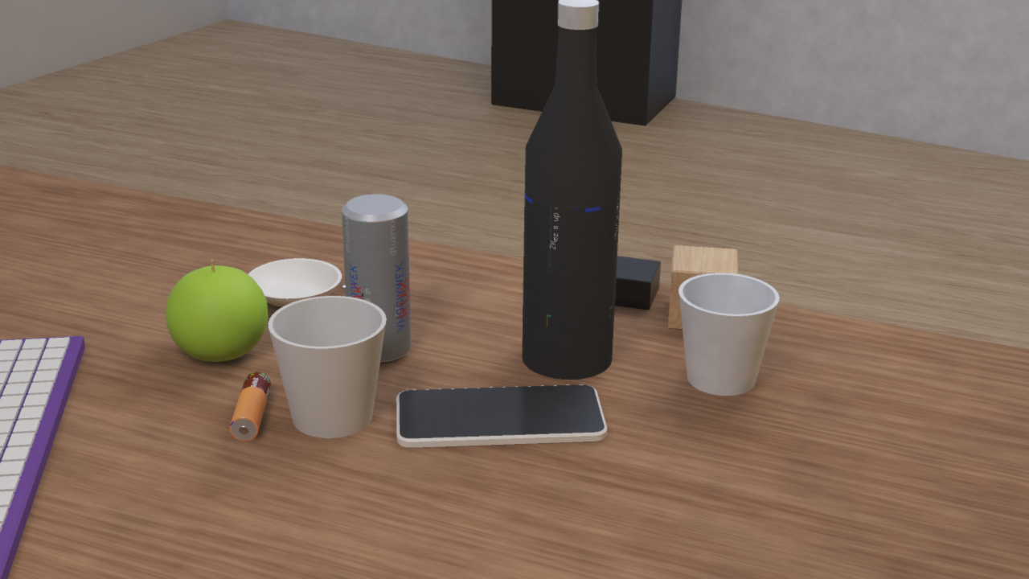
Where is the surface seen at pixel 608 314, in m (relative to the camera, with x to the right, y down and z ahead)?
(0.076, 0.021, 1.083)

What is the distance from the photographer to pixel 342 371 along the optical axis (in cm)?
97.2

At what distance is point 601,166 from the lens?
1.017 meters

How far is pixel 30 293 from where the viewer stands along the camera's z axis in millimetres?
1225

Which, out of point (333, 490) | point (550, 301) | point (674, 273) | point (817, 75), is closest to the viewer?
point (333, 490)

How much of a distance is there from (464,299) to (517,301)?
0.049 m

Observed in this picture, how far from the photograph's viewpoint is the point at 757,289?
1.085 m

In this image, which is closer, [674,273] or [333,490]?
[333,490]

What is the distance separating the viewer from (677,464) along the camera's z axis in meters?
0.978

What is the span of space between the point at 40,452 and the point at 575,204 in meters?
0.433

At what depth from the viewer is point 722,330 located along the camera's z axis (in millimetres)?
1035

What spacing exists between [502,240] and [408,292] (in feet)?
6.800

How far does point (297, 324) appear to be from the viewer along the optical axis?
3.372 feet

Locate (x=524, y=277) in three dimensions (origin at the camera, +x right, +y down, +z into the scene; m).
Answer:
(0.008, -0.010, 1.083)

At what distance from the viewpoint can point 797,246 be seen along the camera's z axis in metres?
3.161

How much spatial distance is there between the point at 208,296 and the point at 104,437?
5.50 inches

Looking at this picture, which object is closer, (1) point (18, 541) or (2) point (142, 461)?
(1) point (18, 541)
